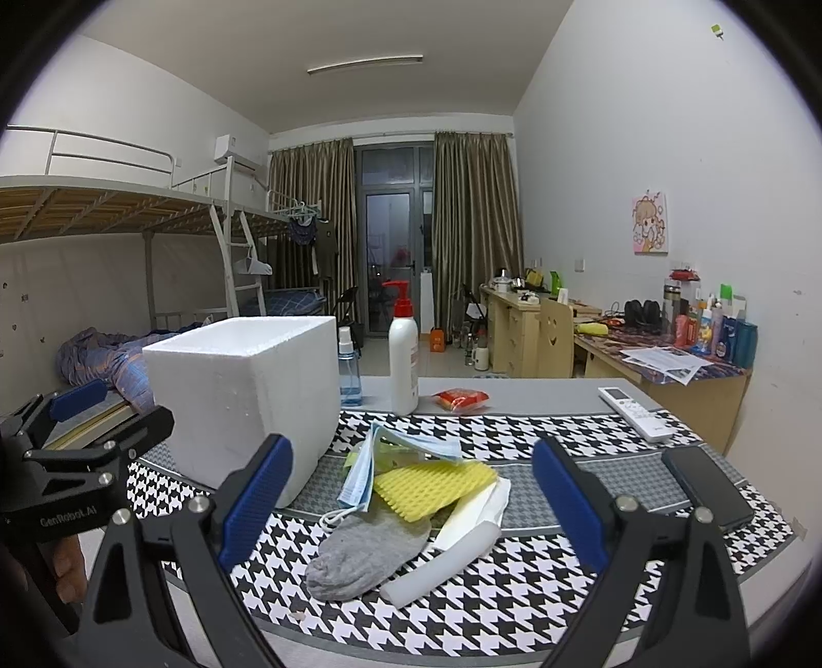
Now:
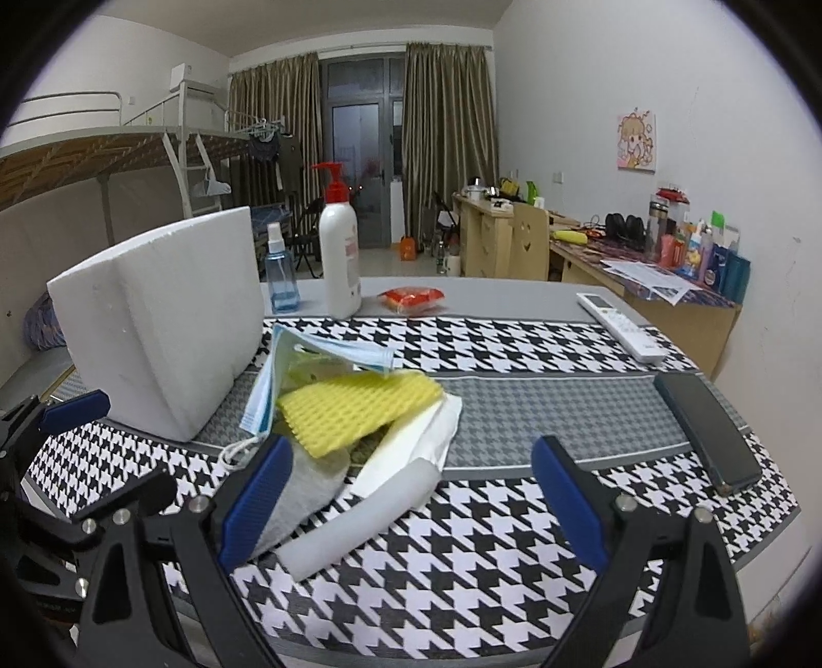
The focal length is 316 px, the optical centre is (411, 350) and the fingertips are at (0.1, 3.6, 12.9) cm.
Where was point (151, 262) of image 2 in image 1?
[274, 362]
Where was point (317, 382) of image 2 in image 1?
[400, 468]
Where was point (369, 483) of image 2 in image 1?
[447, 540]
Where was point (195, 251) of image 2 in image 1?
[303, 354]
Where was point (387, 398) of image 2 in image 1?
[459, 480]
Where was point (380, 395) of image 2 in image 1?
[453, 478]
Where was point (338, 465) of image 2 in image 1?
[422, 529]
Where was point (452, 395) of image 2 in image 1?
[503, 478]
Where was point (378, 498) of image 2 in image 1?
[457, 549]
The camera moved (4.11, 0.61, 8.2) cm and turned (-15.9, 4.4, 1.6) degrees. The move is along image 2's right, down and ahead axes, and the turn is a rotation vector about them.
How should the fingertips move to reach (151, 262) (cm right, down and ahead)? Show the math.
In image 1: (274, 362)
Lens distortion: too large to triangulate
Depth by eye: about 15.2 cm
Right of the camera: about -17.5 cm
Down from the camera: about -5.9 cm
Offset = (right, down, depth) - fingertips = (-17.5, -5.9, 15.2) - (0.1, 3.6, 12.9) = (-17.6, -9.5, 2.3) cm
Between the fingers? no
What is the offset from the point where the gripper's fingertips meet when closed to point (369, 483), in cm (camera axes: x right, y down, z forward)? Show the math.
In image 1: (447, 540)
Lens distortion: too large to triangulate
Depth by eye: about 18.7 cm
Right of the camera: about -2.7 cm
Down from the camera: about 8.4 cm
Offset = (right, down, depth) - fingertips = (-2.7, 8.4, 18.7) - (0.1, 3.6, 12.9) = (-2.8, 4.8, 5.8) cm
Between the fingers? no
